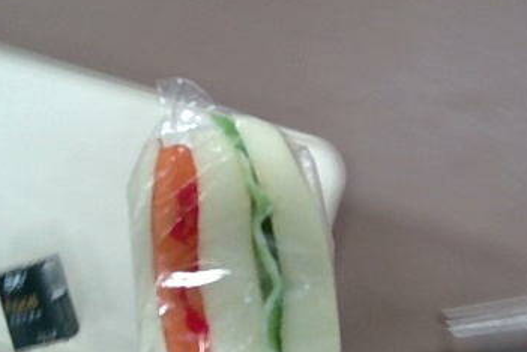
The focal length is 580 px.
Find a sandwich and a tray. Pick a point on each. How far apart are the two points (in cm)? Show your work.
Sandwich: at (245, 312), depth ≈ 11.3 cm
Tray: at (14, 167), depth ≈ 50.6 cm
Offset in the image plane ≈ 24.5 cm
Depth offset = 50.6 − 11.3 = 39.3 cm
Total distance = √(offset in the image plane² + depth offset²) = √(24.5² + 39.3²) = 46.3 cm
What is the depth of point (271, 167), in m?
0.13
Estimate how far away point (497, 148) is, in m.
0.46
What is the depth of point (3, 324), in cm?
51.7
